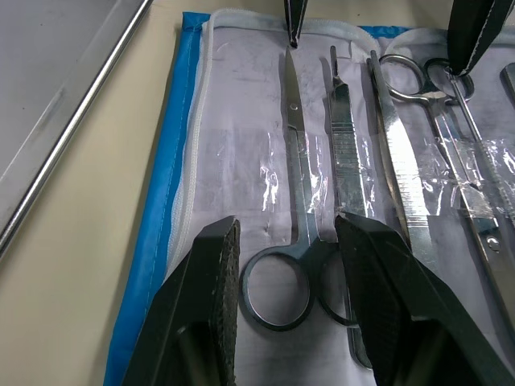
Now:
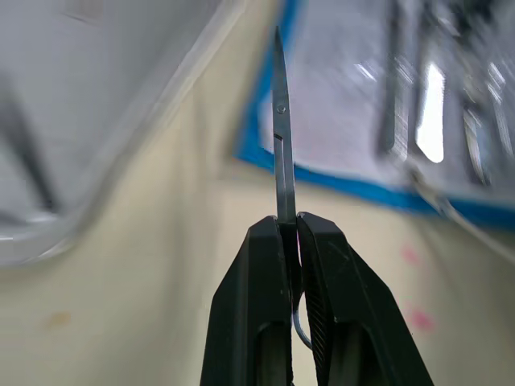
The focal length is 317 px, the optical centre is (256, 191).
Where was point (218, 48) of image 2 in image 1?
[86, 196]
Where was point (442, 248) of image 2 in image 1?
out of view
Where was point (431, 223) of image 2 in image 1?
out of view
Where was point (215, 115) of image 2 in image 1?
[87, 324]
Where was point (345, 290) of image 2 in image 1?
on the gripper
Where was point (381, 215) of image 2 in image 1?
out of view
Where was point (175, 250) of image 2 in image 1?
out of view
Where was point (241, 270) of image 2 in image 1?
on the gripper
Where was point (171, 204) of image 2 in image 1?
out of view
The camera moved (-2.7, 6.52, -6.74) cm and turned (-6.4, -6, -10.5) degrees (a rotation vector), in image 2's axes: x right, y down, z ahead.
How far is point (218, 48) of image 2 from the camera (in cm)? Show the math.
In image 1: (86, 196)
Lens distortion: small
Without the rotation = (86, 196) rotated by (6.4, 6, 10.5) degrees = (130, 134)
Parallax in x = 130 - 218 = -88 px
Pixels from centre = 130 - 256 = -126 px
Depth = (focal length * move right - pixels from centre * move ahead) / parallax = (317 * (-2.7) - (-126) * (-6.74)) / (-88) = (-855.9 - 849.24) / (-88) = -1705.14 / (-88) = 19.4 cm
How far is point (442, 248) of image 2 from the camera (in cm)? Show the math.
In image 1: out of view, so can't triangulate
Depth ≈ 15.3 cm
